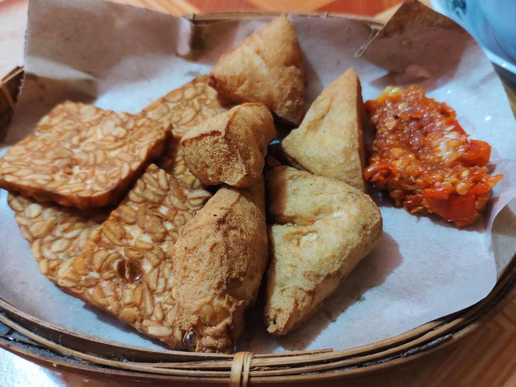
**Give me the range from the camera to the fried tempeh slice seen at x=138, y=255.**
18.1 centimetres.

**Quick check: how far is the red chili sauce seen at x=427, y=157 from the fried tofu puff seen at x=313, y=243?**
6.2 centimetres.

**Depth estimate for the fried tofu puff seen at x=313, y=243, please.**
17.2 centimetres.

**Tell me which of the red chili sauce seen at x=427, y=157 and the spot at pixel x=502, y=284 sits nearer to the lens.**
The spot at pixel x=502, y=284.

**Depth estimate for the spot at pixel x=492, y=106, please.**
20.5 centimetres.

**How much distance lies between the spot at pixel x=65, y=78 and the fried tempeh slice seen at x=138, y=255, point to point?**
10.4 centimetres.

